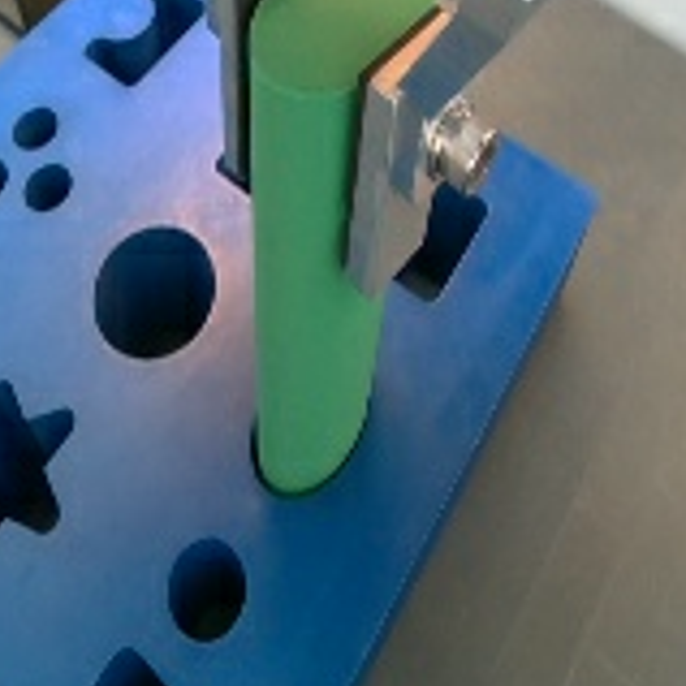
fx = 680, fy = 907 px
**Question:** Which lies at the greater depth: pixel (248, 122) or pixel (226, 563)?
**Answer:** Of the two, pixel (248, 122) and pixel (226, 563), the farther is pixel (226, 563).

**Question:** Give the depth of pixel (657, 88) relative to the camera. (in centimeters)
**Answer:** Seen from the camera, pixel (657, 88) lies at a depth of 35.5 centimeters.

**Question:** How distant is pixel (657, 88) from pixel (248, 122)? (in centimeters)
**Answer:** From pixel (248, 122) to pixel (657, 88) it is 28.3 centimeters.

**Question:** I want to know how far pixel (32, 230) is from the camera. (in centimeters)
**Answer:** The distance from the camera to pixel (32, 230) is 24.0 centimeters.

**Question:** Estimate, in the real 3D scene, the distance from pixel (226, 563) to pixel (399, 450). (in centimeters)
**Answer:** From pixel (226, 563) to pixel (399, 450) it is 5.9 centimeters.

